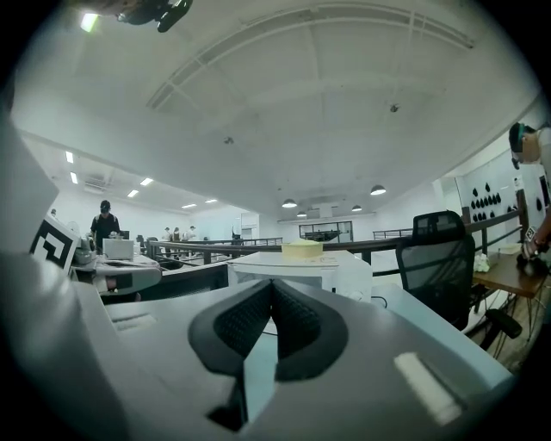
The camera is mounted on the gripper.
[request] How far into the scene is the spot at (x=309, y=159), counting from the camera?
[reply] 405 centimetres.
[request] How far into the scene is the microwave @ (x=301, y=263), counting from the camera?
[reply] 42 centimetres.
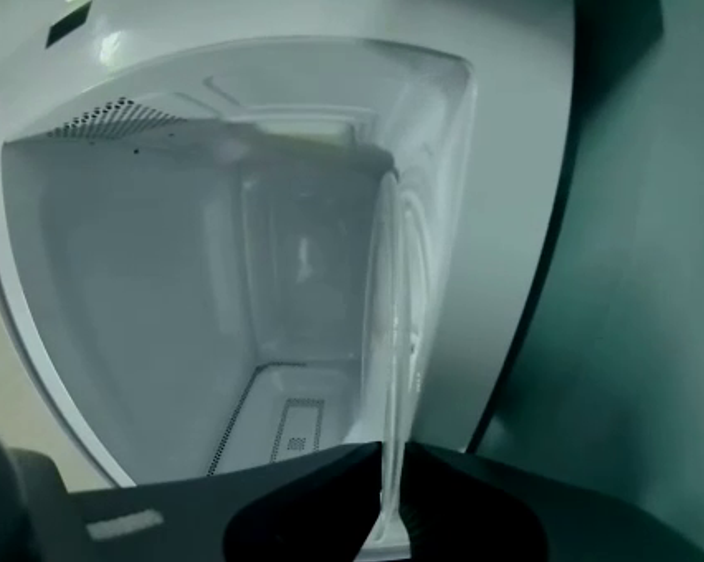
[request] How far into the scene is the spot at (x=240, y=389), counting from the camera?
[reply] 32 centimetres.
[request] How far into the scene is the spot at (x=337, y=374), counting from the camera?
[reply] 39 centimetres.
